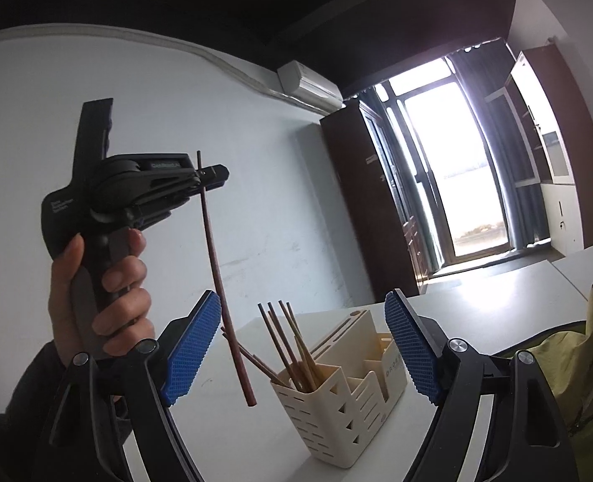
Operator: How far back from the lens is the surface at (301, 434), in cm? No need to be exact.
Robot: 28
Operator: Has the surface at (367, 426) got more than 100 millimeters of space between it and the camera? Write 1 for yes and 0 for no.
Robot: 1
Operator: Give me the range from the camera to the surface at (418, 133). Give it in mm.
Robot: 2646
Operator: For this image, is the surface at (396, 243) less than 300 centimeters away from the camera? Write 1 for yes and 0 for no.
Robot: 1
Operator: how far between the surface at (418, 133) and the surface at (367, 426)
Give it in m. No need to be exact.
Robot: 3.14
